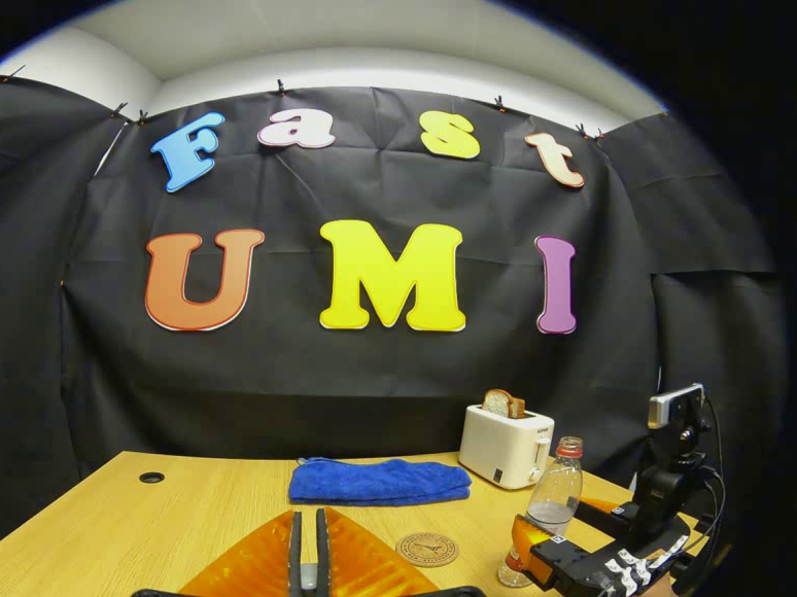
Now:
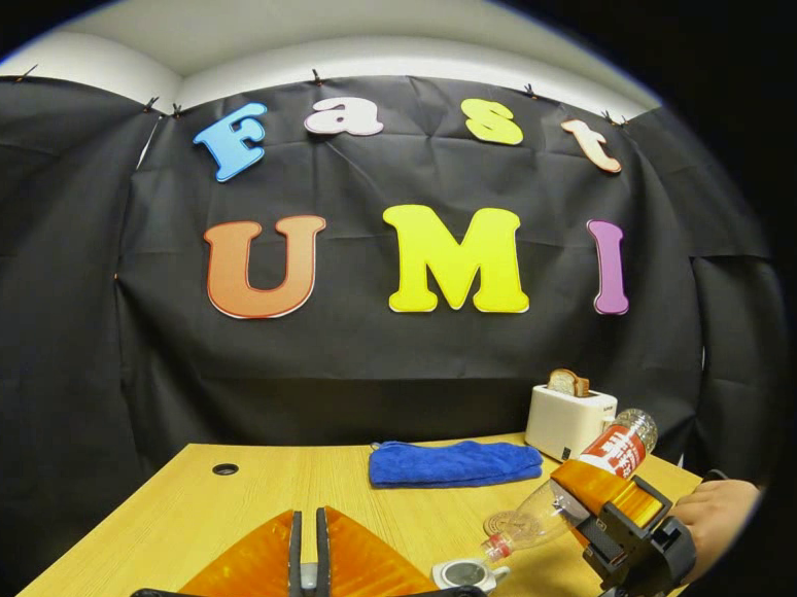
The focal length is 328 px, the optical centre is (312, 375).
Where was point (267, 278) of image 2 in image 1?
[202, 291]
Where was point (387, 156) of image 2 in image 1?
[333, 170]
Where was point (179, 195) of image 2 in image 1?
[130, 203]
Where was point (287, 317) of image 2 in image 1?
[219, 330]
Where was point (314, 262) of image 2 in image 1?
[249, 277]
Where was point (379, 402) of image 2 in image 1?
[305, 418]
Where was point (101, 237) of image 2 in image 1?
[53, 243]
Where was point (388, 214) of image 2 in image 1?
[326, 229]
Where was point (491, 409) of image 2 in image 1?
[421, 428]
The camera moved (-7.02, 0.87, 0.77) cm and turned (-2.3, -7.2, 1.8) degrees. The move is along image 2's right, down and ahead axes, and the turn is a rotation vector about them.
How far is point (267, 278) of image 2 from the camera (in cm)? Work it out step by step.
Same point in image 1: (202, 291)
Lens distortion: too large to triangulate
Depth ≈ 74.8 cm
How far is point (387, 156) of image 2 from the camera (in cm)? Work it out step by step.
Same point in image 1: (333, 170)
Lens distortion: too large to triangulate
Depth ≈ 66.4 cm
